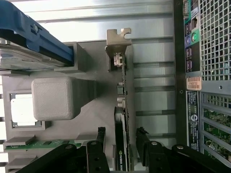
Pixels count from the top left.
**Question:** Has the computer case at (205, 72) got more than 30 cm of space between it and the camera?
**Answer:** No.

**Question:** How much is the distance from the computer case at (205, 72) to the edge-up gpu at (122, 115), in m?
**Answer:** Around 0.112 m, point to point.

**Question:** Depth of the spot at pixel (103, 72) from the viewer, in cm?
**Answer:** It's roughly 23.2 cm from the lens.

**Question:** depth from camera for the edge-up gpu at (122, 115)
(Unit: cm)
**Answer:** It's about 15.7 cm away.

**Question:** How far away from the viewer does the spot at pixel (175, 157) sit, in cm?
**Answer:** Depth: 9.3 cm.

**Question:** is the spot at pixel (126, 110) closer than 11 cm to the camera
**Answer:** No.

